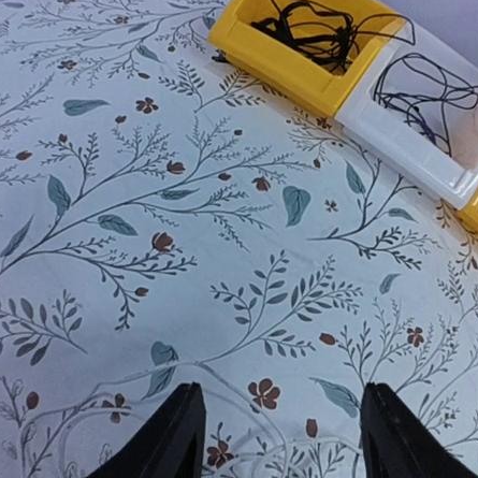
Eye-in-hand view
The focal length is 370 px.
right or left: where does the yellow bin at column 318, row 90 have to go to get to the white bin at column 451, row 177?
right

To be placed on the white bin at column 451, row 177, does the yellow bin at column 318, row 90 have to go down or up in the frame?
down

